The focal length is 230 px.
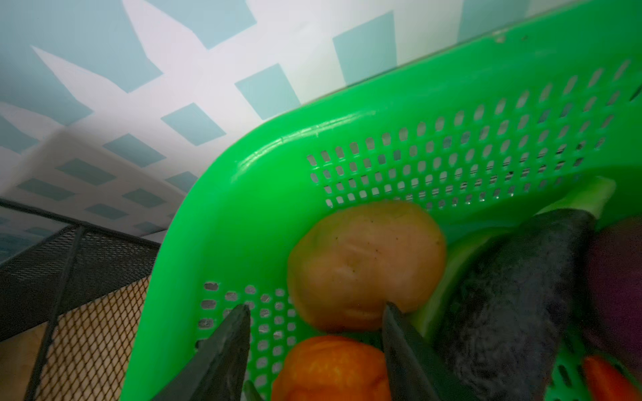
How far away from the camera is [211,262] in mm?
116

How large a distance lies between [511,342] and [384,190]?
0.076 metres

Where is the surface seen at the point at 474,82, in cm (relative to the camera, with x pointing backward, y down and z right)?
(-8.9, -4.1, 6.3)

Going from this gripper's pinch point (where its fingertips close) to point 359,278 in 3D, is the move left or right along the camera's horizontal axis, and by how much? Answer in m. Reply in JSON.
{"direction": "right", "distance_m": 0.021}

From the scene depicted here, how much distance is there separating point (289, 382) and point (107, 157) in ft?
0.665

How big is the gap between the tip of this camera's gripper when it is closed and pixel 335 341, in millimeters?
14

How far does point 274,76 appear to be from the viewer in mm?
129

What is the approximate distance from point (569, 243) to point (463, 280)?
44 mm

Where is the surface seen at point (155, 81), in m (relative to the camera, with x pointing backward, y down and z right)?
(-0.128, -0.059, -0.091)

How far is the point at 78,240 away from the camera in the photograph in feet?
0.469

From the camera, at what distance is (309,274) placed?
107 millimetres

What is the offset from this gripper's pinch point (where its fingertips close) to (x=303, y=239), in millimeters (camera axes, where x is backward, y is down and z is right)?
(-31, -25, -6)

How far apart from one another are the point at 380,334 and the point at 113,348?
0.772ft

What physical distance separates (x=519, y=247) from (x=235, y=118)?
17.2cm

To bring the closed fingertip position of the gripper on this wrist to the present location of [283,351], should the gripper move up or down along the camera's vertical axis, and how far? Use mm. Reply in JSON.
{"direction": "down", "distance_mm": 34}

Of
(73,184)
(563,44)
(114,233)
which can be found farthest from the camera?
(73,184)

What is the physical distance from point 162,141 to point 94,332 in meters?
0.194

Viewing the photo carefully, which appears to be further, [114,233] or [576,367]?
[114,233]

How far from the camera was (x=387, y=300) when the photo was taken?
0.101m

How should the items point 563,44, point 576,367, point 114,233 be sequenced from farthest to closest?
point 114,233 > point 576,367 > point 563,44

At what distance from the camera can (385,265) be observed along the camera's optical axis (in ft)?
0.330

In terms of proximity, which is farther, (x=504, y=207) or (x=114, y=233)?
(x=114, y=233)

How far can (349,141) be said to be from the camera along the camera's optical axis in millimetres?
105

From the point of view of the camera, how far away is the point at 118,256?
182mm

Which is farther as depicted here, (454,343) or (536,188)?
(536,188)

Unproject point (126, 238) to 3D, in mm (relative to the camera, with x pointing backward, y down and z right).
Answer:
(-167, 32, -141)

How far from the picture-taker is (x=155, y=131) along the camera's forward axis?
15.9 cm
